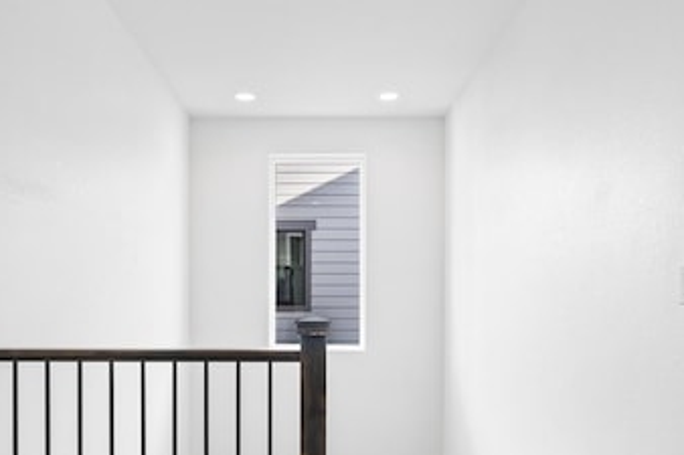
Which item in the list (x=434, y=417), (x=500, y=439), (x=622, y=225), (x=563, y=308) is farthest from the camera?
(x=434, y=417)

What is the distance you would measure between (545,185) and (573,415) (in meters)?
0.97

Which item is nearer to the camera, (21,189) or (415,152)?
(21,189)

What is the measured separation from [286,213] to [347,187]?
0.50 metres

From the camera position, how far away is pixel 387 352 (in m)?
5.48

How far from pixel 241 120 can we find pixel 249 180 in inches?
17.8

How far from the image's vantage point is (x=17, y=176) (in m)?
2.45

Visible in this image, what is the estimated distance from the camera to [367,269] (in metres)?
5.53

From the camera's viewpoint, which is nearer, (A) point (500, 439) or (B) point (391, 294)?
(A) point (500, 439)

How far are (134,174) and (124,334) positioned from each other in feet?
2.82

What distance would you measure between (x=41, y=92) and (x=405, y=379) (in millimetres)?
3580

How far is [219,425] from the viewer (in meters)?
5.44

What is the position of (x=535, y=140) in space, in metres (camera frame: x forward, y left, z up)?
(3.33, -0.84, 0.37)

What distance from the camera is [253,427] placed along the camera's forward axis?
5.32 meters

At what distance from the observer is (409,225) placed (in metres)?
5.55

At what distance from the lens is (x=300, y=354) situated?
80.8 inches

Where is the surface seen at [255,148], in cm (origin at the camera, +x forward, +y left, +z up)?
(558, 64, 58)

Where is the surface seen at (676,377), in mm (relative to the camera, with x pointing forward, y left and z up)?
(1998, -900, -406)

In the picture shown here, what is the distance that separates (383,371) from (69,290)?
3.05 m

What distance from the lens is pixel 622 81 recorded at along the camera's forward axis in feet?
7.99

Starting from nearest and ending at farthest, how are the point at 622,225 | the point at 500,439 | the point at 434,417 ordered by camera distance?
the point at 622,225, the point at 500,439, the point at 434,417

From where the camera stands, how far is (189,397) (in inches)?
209
